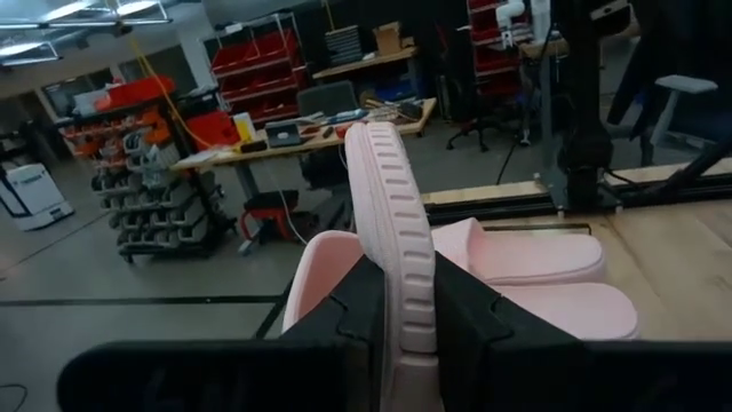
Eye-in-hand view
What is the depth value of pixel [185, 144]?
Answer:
Roughly 2.707m from the viewpoint.
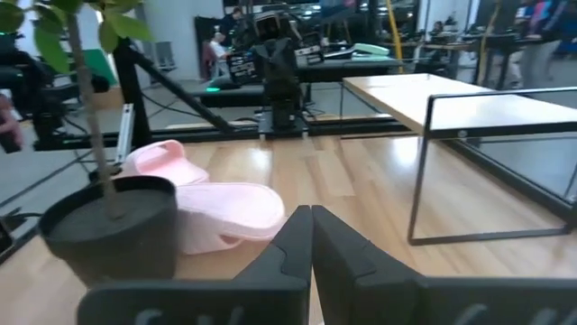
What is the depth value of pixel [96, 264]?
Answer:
Roughly 0.245m from the viewpoint.
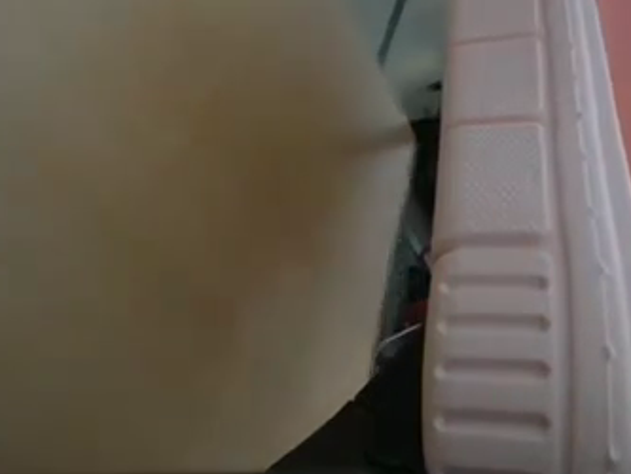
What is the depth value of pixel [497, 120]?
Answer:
Roughly 0.076m from the viewpoint.
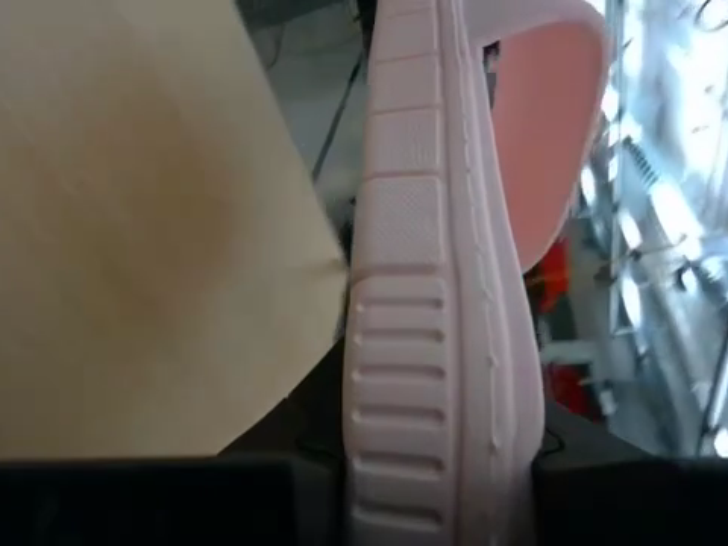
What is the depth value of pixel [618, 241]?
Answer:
Roughly 4.957m from the viewpoint.
